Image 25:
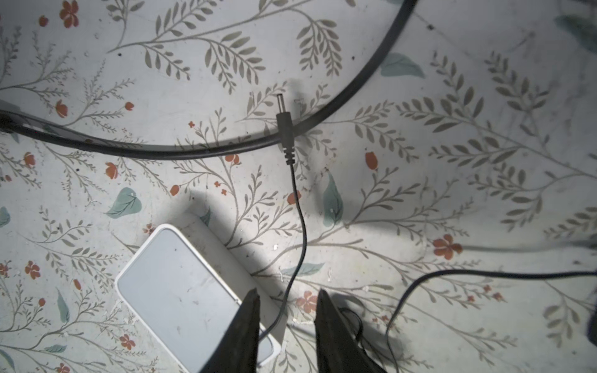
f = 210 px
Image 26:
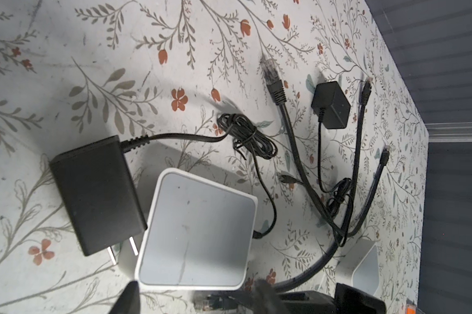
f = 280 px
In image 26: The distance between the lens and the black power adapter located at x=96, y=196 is 0.139 metres.
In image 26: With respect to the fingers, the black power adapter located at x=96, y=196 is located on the left.
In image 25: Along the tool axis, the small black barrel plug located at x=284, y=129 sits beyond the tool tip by 0.058 metres.
